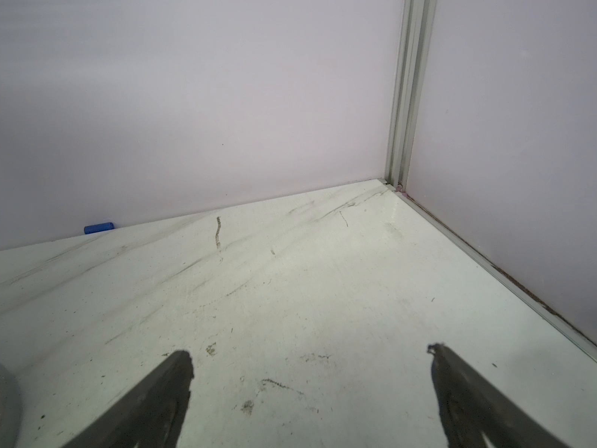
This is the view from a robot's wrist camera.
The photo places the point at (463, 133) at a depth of 33.0 cm.
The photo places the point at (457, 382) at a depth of 7.6 cm.
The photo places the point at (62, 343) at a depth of 23.1 cm.
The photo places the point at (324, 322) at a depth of 22.8 cm.
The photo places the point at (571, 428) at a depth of 15.6 cm.
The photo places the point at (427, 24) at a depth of 34.2 cm.
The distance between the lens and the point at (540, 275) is 27.4 cm.
